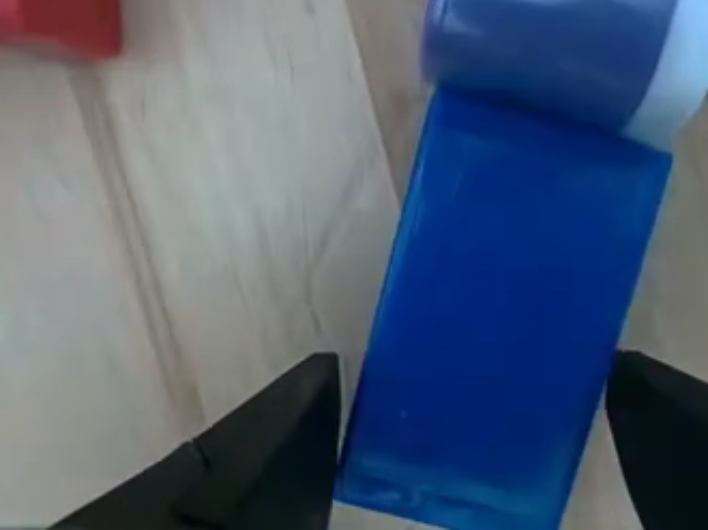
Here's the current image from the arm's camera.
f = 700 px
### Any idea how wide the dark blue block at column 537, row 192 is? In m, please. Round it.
0.03 meters.

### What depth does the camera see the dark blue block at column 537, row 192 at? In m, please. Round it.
0.09 meters.

